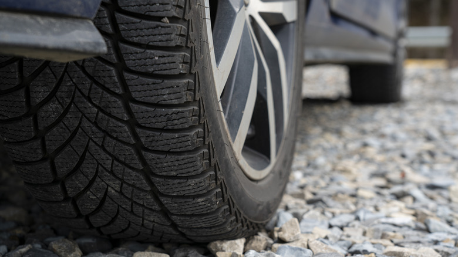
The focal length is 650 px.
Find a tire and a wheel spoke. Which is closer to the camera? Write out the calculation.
Tire: at (377, 81), depth ≈ 216.8 cm
Wheel spoke: at (266, 93), depth ≈ 90.2 cm
Depths: 90.2 < 216.8
Answer: wheel spoke
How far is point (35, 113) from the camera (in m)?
0.699
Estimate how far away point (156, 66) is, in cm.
67.9
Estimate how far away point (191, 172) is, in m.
0.730
